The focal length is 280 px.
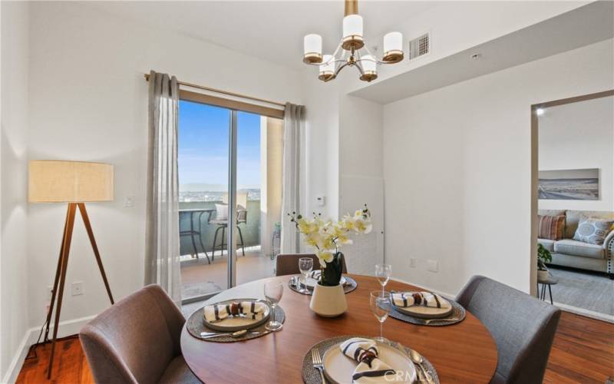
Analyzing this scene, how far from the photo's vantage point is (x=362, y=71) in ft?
6.40

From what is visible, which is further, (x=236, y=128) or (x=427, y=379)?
(x=236, y=128)

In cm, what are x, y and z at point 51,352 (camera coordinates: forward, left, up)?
(203, 183, -114)

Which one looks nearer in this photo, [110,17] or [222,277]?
[110,17]

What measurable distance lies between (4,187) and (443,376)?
241cm

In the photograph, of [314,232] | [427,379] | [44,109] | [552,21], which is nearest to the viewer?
[427,379]

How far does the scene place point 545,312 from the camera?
3.39 ft

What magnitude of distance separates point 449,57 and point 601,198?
4.22 m

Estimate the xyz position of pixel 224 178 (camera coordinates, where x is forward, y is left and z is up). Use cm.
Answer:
(325, 94, 15)

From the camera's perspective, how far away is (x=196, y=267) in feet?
10.4

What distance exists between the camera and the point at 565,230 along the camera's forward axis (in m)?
4.57

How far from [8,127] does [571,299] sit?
16.9ft

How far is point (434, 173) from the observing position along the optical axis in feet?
10.5

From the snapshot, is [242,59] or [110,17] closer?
[110,17]

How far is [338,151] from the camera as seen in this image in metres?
3.24

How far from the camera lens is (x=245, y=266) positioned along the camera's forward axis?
3438 millimetres

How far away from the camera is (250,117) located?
3430 mm

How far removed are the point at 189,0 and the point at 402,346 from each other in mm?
2851

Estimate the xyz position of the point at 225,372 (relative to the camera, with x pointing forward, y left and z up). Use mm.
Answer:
(845, 243, -537)

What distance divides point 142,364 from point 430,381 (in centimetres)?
99

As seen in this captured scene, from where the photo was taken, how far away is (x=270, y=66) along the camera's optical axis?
136 inches

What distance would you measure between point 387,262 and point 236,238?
191cm

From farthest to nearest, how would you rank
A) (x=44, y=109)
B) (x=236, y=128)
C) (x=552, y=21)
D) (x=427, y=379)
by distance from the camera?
1. (x=236, y=128)
2. (x=44, y=109)
3. (x=552, y=21)
4. (x=427, y=379)
